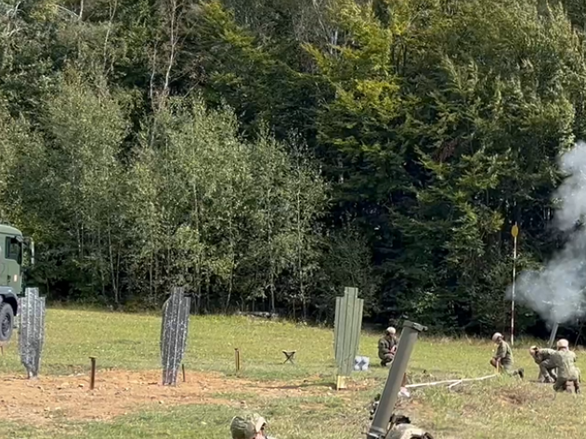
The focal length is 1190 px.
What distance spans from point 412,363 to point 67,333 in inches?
354

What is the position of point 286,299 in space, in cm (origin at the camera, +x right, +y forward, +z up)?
(-24, 4553, -306)

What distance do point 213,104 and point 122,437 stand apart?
3679 cm

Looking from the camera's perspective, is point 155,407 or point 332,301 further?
point 332,301

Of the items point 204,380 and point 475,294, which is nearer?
point 204,380

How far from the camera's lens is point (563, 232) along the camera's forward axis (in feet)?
144

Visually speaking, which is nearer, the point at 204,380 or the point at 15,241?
the point at 204,380

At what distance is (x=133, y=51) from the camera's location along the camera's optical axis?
50.8 metres

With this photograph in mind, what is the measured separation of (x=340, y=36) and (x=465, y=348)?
19457 millimetres

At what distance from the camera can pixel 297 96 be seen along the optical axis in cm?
4919

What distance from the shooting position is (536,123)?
1656 inches

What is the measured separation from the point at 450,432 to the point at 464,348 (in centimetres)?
1939

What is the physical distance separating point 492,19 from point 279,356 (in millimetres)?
21894

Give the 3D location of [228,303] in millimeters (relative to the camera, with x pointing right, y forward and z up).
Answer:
(-2412, 45119, -3161)

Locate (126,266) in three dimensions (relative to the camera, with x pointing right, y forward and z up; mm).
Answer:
(-6152, 44548, -1763)

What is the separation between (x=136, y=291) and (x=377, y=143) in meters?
10.8

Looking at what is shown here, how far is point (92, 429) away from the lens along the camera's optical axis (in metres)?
14.6

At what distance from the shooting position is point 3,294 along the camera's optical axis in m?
28.3

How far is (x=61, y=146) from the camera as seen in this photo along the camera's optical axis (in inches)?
1789

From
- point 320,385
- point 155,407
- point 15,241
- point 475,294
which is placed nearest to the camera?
point 155,407

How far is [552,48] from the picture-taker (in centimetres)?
4321

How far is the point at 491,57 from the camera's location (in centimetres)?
4517

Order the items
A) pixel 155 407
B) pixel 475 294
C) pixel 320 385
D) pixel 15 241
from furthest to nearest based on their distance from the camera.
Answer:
pixel 475 294, pixel 15 241, pixel 320 385, pixel 155 407
